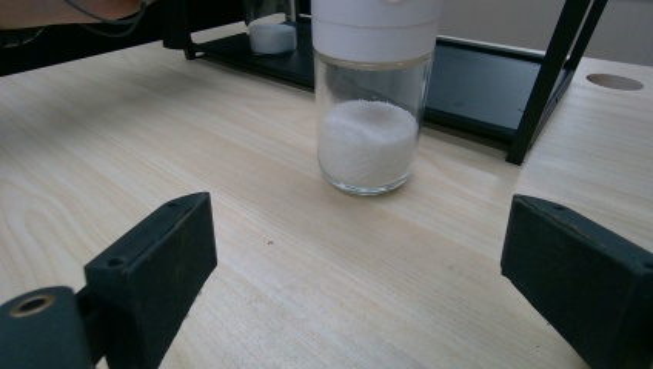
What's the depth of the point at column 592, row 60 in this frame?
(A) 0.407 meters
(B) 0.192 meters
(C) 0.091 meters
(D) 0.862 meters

(A) 0.407 meters

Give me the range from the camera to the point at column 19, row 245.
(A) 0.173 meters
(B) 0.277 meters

(A) 0.173 meters

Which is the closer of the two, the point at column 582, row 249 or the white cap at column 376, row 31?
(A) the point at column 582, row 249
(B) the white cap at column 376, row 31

(A) the point at column 582, row 249

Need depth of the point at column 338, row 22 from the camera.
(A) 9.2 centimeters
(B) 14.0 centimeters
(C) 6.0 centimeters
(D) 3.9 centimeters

(B) 14.0 centimeters

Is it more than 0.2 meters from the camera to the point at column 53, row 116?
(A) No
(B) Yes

(B) Yes

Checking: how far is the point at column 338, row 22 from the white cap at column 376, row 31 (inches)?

0.7 inches

